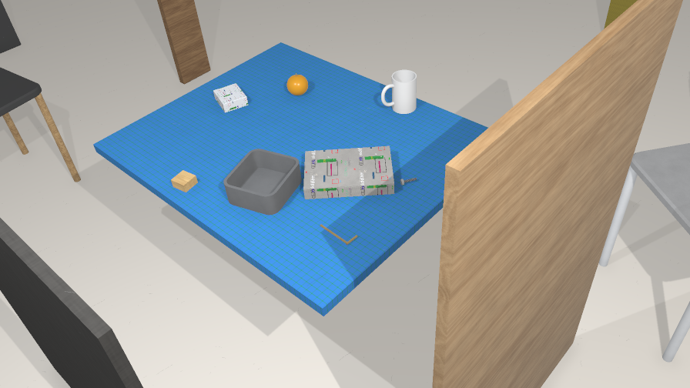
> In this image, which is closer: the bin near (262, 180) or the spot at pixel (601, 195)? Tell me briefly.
The spot at pixel (601, 195) is in front.
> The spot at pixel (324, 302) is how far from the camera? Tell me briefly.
Close to 1.20 m.
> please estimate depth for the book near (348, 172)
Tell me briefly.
Looks like 1.44 m.
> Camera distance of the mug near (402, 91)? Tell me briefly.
I'd estimate 1.62 m.
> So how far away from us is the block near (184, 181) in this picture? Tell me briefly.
I'd estimate 1.47 m.
